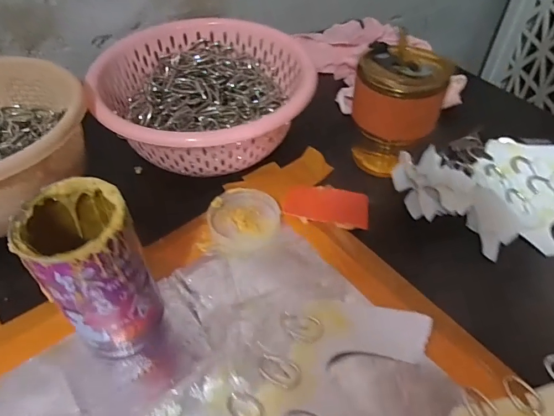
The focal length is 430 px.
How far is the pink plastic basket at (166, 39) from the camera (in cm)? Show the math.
Edge pixels: (85, 85), (316, 85)
Real size ≈ 25.9 cm
Size in pixels = 316 − 85 = 231 px
Distance = focal length × real size ÷ size in pixels = 430 × 25.9 ÷ 231 = 48.2 cm
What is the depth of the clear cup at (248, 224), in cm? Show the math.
Edge pixels: (206, 217), (281, 217)
Real size ≈ 7.0 cm
Size in pixels = 281 − 206 = 75 px
Distance = focal length × real size ÷ size in pixels = 430 × 7.0 ÷ 75 = 40.1 cm
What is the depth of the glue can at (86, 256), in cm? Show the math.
Edge pixels: (41, 190), (153, 334)
Real size ≈ 12.4 cm
Size in pixels = √((153 − 41)² + (334 − 190)²) = 182 px
Distance = focal length × real size ÷ size in pixels = 430 × 12.4 ÷ 182 = 29.3 cm
